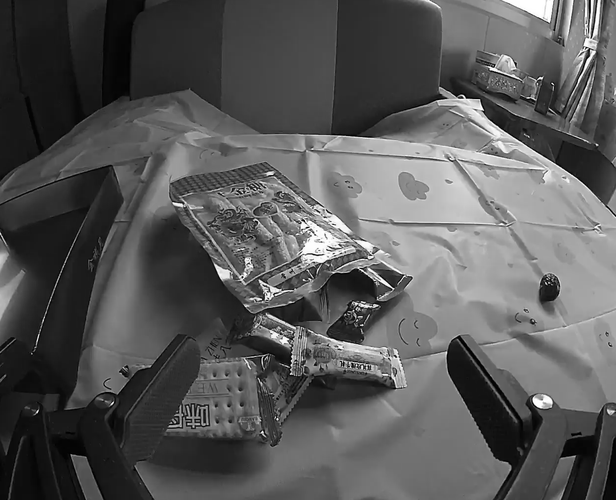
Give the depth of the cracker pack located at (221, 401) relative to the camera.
The cracker pack located at (221, 401) sits 15.6cm from the camera.
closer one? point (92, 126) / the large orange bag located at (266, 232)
Between point (92, 126) and the large orange bag located at (266, 232), the one that comes first in depth is the large orange bag located at (266, 232).
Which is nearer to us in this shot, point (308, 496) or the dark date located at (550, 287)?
Of point (308, 496) and the dark date located at (550, 287), the lower depth value goes to point (308, 496).
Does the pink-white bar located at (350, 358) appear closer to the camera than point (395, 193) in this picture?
yes
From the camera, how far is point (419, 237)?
In camera coordinates, point (419, 237) has a depth of 31.7cm.
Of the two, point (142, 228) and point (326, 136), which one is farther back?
Comparing how far point (142, 228) and point (326, 136) are from the camera, the farther is point (326, 136).
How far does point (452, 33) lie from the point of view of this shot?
The photo places point (452, 33) at a depth of 97.3cm.
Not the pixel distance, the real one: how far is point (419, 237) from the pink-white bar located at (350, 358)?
The actual distance between point (419, 237) and the pink-white bar located at (350, 358) is close to 18.1cm.
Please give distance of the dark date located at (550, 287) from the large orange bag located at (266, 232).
Taking depth into account, the dark date located at (550, 287) and the large orange bag located at (266, 232) are 29.2cm apart.
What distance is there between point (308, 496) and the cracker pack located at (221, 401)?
Measured in 3D, the distance from point (308, 496) to the cracker pack located at (221, 401) is 8.0cm.
